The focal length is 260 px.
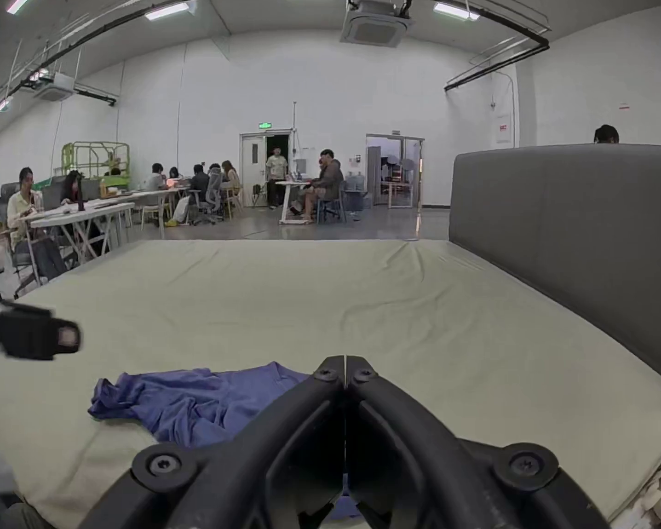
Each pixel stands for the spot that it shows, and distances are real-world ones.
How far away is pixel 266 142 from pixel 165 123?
3.239 meters

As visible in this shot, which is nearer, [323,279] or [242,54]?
[323,279]

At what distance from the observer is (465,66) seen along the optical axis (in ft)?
18.947

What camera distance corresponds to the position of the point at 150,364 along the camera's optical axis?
17.23 inches

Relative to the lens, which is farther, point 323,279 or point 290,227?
point 290,227

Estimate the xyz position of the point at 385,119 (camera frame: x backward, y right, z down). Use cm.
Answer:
(-638.4, 149.3, -398.3)

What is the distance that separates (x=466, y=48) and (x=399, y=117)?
3458mm

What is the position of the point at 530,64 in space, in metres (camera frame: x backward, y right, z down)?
(-4.603, 5.932, -5.849)

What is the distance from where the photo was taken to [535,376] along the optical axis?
15.09 inches

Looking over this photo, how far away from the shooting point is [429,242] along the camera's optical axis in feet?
4.554

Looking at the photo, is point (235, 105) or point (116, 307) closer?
point (116, 307)

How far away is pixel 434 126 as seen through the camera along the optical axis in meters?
6.477

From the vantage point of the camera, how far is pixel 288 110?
6164 millimetres

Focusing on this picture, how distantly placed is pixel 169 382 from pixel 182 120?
26.350 feet

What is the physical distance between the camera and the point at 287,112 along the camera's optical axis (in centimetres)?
617.9

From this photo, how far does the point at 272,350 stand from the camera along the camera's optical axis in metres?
0.526

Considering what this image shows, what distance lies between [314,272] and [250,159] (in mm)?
6691

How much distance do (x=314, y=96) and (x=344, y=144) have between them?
1.599m

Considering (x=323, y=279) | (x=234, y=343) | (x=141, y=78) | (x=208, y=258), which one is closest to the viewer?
(x=234, y=343)

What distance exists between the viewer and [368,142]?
6582mm

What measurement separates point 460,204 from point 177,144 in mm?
7707

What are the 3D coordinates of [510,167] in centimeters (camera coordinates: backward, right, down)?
(-82.9, 71.6, -37.7)

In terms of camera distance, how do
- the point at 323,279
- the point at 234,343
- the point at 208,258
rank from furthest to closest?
the point at 208,258
the point at 323,279
the point at 234,343
